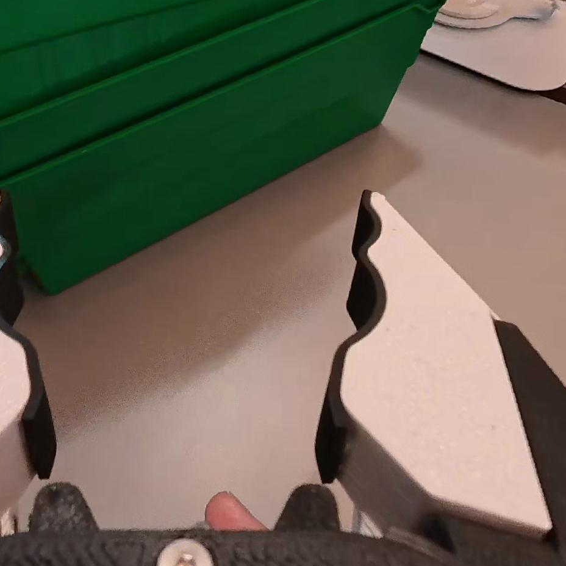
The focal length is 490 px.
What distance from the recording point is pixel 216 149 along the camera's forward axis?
0.258 meters

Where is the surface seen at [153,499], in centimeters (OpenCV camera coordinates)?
(-5.9, 9.3, 22.0)

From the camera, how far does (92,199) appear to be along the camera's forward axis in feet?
0.720

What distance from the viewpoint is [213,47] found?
20.1 cm

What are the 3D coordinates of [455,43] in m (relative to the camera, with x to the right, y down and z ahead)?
(0.141, -0.207, 0.434)

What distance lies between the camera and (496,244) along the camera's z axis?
32.1cm

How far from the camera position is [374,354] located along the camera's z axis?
8.5cm

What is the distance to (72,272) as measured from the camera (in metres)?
0.258

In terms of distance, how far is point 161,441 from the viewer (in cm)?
23.3

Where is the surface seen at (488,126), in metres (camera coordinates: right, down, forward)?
(0.143, -0.117, 0.382)

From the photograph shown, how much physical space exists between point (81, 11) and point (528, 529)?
175mm

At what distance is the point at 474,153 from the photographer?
1.198 feet

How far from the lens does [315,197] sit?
0.328 metres
